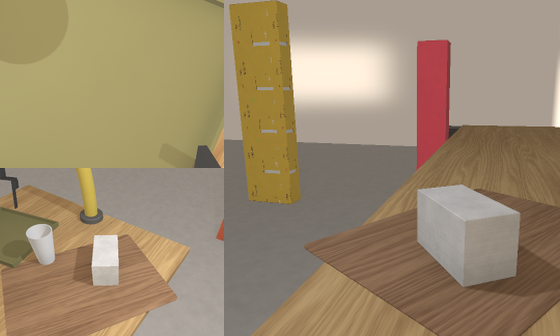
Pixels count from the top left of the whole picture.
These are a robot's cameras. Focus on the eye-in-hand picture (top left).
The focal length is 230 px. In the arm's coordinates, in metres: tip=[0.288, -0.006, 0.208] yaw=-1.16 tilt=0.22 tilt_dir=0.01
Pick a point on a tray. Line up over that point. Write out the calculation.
Tray: pixel (71, 75)
Where the gripper would land: (78, 93)
Error right in the picture ~ -0.006 m
Error up in the picture ~ 0.018 m
Picture right, in the arm's axes = (cos(yaw), sin(yaw)) = (cos(-1.16), sin(-1.16)) = (0.399, -0.917)
Picture up, in the arm's axes = (-sin(yaw), cos(yaw)) = (0.917, 0.399)
Move = error right * picture right + error up * picture up = -0.006 * (0.399, -0.917) + 0.018 * (0.917, 0.399) = (0.014, 0.013) m
Target = tip + move = (0.288, -0.006) + (0.014, 0.013) = (0.302, 0.007) m
Distance to move = sqrt(0.014**2 + 0.013**2) = 0.019 m
Lined up before moving (within 0.02 m)? 0.019 < 0.02, so yes
